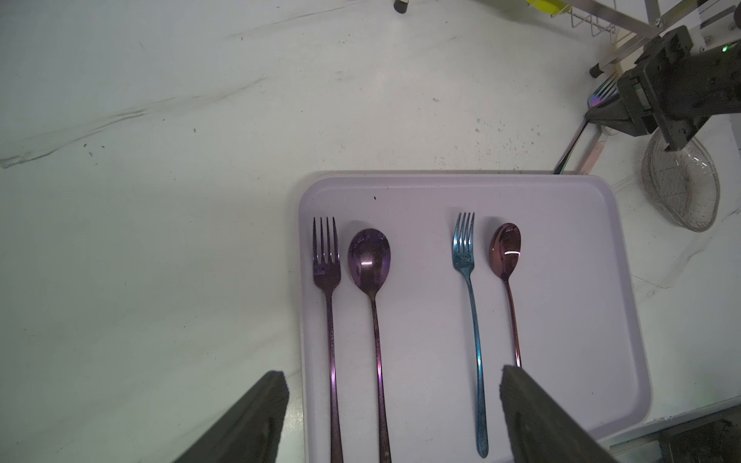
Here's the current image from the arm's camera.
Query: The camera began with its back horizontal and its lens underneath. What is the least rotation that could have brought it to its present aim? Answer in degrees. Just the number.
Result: 18
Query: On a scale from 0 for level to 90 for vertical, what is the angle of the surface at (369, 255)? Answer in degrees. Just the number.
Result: 7
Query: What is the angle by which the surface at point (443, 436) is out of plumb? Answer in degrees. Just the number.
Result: 89
